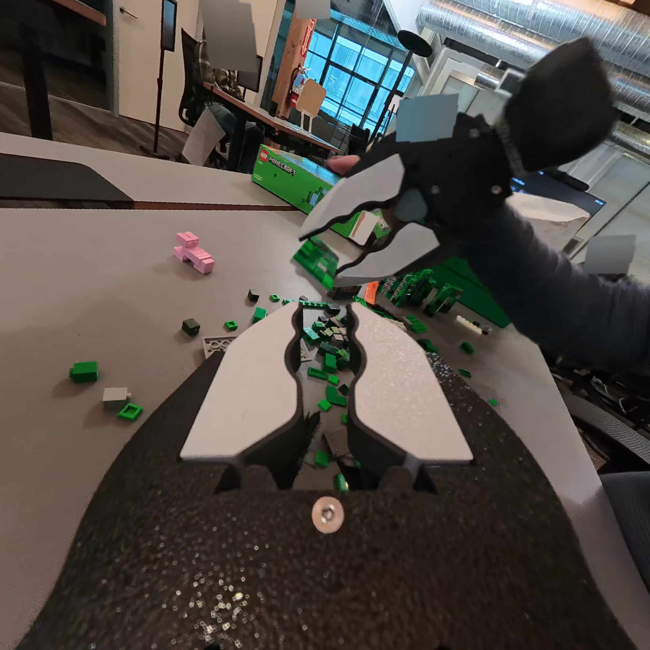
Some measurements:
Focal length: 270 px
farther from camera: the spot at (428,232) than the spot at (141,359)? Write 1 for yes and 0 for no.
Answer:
1
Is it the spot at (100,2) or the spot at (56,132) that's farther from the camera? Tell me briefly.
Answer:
I think the spot at (100,2).
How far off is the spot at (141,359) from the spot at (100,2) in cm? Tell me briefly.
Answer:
About 423 cm apart.
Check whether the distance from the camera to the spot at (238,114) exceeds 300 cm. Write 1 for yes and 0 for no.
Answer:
0
